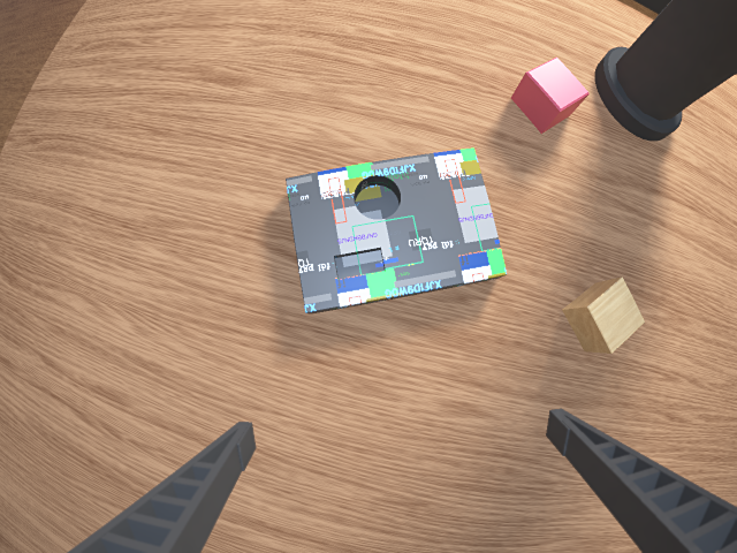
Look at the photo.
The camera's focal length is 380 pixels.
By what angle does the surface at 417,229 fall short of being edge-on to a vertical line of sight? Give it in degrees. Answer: 90
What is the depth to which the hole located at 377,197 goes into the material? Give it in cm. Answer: 1.7
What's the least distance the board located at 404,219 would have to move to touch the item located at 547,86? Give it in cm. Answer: 6.3
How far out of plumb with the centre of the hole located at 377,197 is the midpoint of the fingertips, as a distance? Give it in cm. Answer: 11.4
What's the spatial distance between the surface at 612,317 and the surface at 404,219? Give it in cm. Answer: 14.1
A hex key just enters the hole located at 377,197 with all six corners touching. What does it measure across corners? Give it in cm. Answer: 2.8
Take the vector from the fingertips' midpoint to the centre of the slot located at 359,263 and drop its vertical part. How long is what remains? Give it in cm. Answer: 7.5
